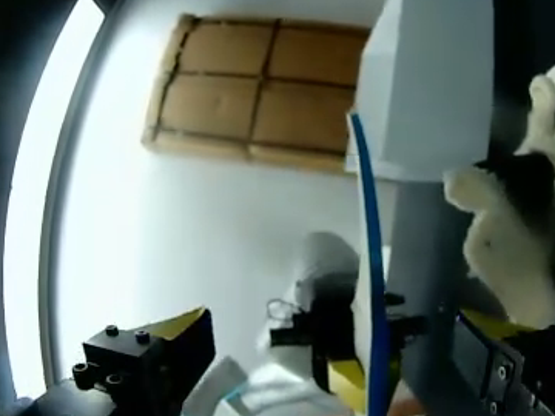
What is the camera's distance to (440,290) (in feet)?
1.433

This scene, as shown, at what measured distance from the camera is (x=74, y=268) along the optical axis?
5.668ft

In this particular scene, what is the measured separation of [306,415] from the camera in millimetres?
1549

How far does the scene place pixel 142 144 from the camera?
1610 mm

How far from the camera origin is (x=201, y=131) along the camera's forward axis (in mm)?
1571

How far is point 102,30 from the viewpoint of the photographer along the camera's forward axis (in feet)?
5.643

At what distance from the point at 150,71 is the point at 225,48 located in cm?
52.4

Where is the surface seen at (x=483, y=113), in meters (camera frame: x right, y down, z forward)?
(0.256, -0.122, 0.341)

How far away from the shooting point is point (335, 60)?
1500mm

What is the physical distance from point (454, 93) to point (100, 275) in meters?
1.933

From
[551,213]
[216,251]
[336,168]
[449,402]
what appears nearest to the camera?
[551,213]

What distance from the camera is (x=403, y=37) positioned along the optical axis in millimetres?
343

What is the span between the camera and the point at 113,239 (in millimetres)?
1706

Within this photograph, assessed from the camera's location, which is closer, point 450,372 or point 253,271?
point 450,372

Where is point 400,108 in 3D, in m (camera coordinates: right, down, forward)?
(0.141, -0.117, 0.351)

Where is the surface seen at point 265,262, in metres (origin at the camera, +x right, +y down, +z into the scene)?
(-0.061, 0.270, 1.613)

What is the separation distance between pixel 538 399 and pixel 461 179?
14.3cm

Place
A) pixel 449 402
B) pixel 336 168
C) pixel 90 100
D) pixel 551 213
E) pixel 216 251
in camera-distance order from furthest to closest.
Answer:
pixel 90 100
pixel 216 251
pixel 336 168
pixel 449 402
pixel 551 213

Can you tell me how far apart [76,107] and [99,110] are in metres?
0.164

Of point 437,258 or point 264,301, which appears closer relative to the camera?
point 437,258

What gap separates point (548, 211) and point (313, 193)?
1489mm

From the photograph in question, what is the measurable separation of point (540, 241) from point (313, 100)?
1481 millimetres

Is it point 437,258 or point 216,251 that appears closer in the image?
point 437,258
